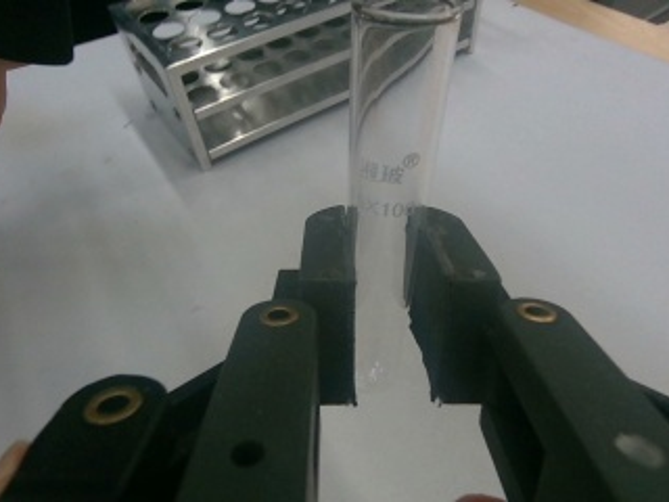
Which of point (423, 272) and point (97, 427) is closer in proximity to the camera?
point (97, 427)

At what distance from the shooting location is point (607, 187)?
26.6 centimetres

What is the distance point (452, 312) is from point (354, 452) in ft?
0.416

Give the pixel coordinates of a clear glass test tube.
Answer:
[402,126]

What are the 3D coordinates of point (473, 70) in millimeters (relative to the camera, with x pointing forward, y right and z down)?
(355, 110, -143)

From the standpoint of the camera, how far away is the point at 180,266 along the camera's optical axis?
24.8 centimetres

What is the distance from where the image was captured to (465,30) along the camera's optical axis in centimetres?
35.3

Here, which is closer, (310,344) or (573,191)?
(310,344)

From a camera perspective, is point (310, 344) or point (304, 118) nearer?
point (310, 344)

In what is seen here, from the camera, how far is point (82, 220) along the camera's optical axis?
0.276m

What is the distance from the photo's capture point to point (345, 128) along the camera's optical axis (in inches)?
12.47

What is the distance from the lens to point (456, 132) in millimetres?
307

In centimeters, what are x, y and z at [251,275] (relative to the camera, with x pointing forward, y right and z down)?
(24.2, -4.3, 1.3)

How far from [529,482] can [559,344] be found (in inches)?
0.80

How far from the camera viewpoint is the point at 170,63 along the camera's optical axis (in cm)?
24.7

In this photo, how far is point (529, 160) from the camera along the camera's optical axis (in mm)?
286

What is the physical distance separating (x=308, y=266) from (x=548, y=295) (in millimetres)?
180

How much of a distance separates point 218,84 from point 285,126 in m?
0.059
